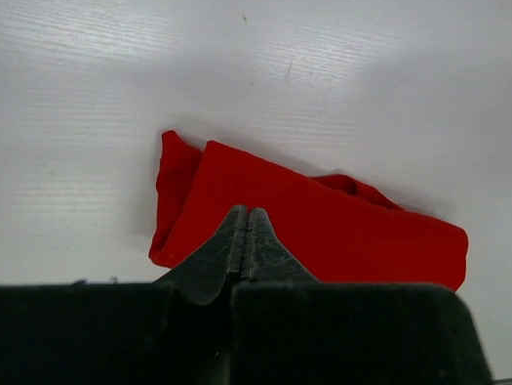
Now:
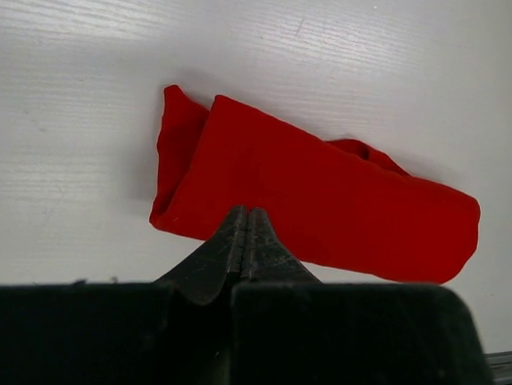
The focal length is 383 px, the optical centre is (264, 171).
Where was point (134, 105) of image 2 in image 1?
[134, 148]
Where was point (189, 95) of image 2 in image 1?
[185, 139]
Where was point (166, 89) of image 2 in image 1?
[164, 134]
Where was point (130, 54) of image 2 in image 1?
[130, 103]
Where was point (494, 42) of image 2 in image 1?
[478, 79]
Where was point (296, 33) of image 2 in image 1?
[285, 78]
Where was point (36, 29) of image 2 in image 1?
[46, 84]
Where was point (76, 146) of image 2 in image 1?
[81, 187]
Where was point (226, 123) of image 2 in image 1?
[218, 167]
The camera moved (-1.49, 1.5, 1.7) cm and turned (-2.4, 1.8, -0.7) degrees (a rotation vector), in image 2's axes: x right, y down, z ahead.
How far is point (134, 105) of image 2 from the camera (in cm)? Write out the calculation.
In image 1: (134, 148)
Lens distortion: small
With the camera's turn undone = (134, 148) rotated by (2.4, -1.8, 0.7) degrees = (120, 130)
Disparity in y = 130 - 105 = 25 px
Pixels from centre = 130 - 171 = -41 px
Depth = (focal length * move down - pixels from centre * move ahead) / disparity = (383 * 1.5 - (-41) * 1.7) / 25 = (574.5 - (-69.7)) / 25 = 644.2 / 25 = 25.8 cm
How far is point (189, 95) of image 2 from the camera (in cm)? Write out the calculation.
In image 1: (185, 139)
Lens distortion: small
With the camera's turn undone = (185, 139) rotated by (2.4, -1.8, 0.7) degrees = (172, 121)
Disparity in y = 121 - 95 = 26 px
Pixels from centre = 121 - 171 = -50 px
Depth = (focal length * move down - pixels from centre * move ahead) / disparity = (383 * 1.5 - (-50) * 1.7) / 26 = (574.5 - (-85)) / 26 = 659.5 / 26 = 25.4 cm
